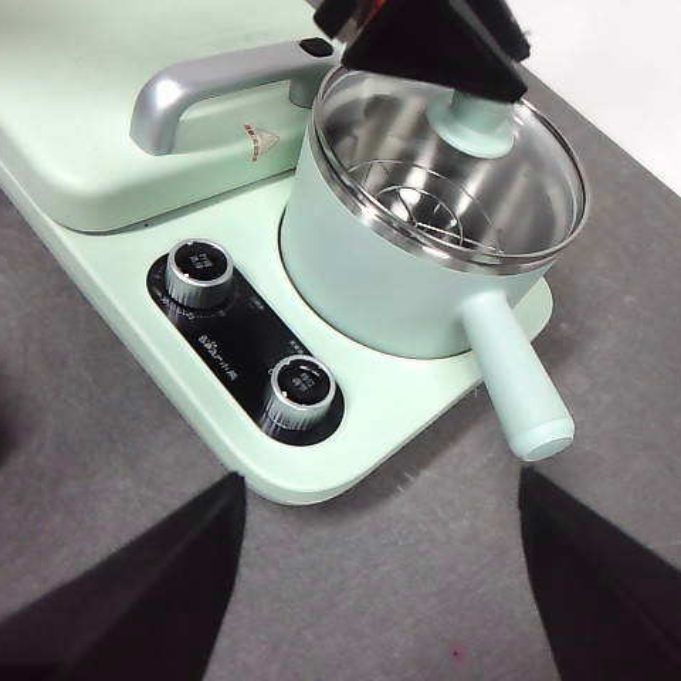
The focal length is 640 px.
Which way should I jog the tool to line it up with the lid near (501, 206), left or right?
right
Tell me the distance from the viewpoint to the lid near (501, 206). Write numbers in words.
forty centimetres
